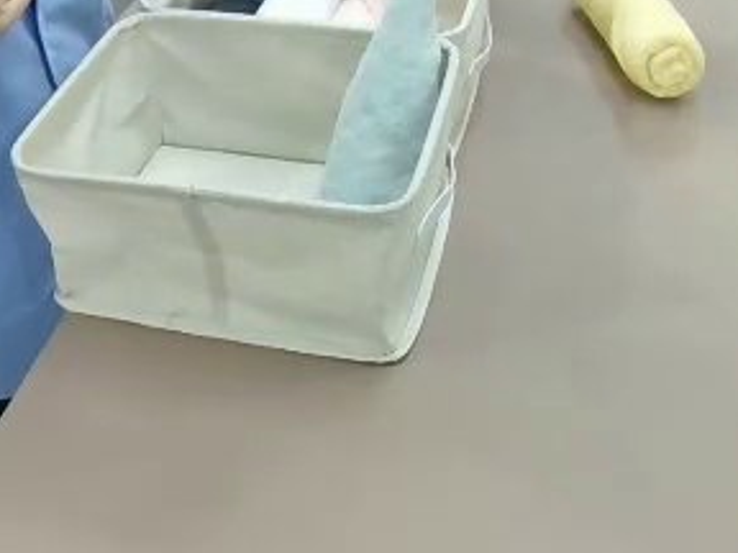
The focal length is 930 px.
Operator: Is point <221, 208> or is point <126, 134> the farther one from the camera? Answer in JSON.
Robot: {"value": "point <126, 134>"}
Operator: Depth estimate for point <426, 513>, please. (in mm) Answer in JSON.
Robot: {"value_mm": 563}
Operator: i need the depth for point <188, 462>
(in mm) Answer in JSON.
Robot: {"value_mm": 587}
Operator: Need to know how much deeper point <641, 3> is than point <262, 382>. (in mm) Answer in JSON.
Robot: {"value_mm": 246}
